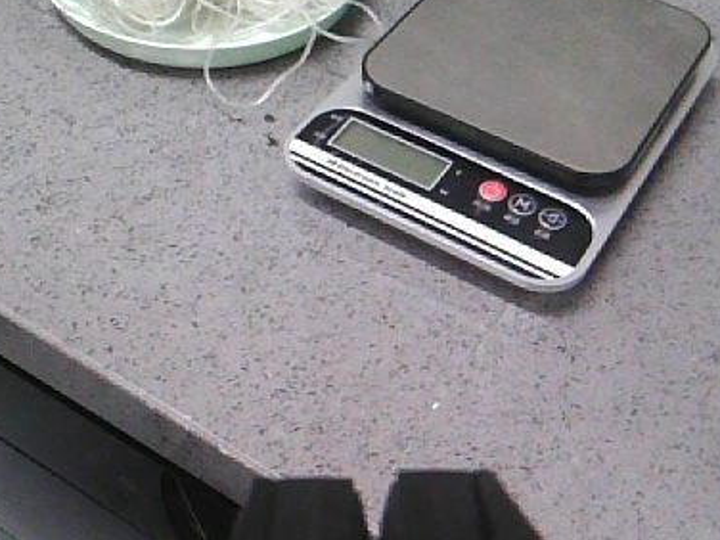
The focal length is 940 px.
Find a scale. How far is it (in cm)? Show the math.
Position in the image: (500, 129)
Edge pixels: (380, 39), (647, 173)
Size in pixels = √((647 − 380)² + (173 − 39)²) = 299 px
Actual size ≈ 14.1 cm
Depth = focal length × actual size ÷ size in pixels = 940 × 14.1 ÷ 299 = 44.3 cm
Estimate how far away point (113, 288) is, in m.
0.398
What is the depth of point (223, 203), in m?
0.433
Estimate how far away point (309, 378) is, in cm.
37.4
